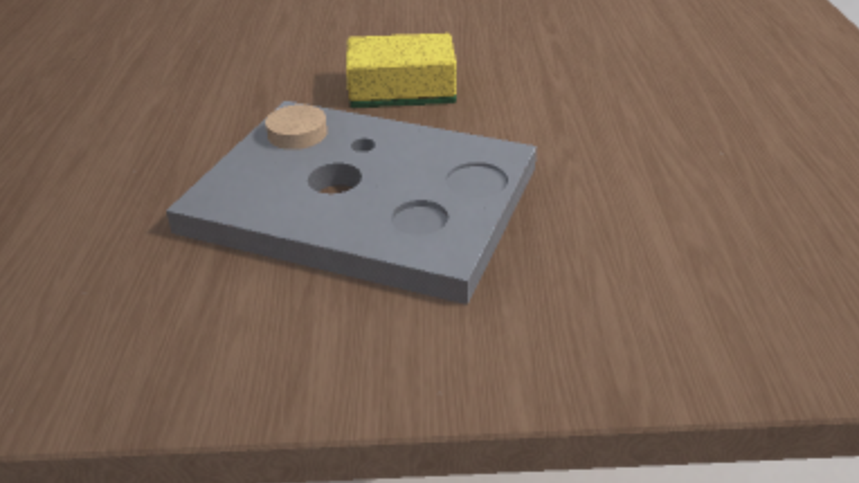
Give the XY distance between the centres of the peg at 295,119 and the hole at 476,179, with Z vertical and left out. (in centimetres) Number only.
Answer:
13.9
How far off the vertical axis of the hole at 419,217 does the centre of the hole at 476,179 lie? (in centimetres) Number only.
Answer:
5.3
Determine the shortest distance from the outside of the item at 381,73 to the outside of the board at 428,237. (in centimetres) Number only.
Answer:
3.3
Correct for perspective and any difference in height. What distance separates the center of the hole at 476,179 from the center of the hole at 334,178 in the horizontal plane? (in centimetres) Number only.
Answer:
9.3
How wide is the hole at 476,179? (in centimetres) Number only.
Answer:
4.1
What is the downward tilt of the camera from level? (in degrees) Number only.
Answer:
39
